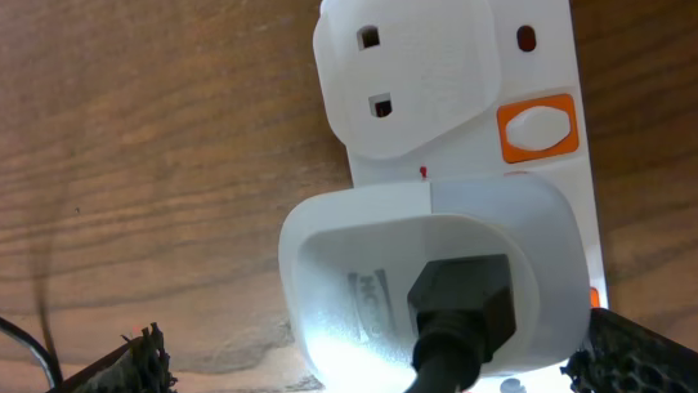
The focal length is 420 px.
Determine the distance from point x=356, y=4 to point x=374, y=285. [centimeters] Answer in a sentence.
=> Taking depth into account, point x=356, y=4 and point x=374, y=285 are 7.6 cm apart.
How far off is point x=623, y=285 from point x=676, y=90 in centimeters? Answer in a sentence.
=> The estimated distance from point x=623, y=285 to point x=676, y=90 is 6.2 cm.
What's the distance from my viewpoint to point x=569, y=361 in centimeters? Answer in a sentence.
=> The distance between the lens and point x=569, y=361 is 9.6 cm.
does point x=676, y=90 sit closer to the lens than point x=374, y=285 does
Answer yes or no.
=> No.
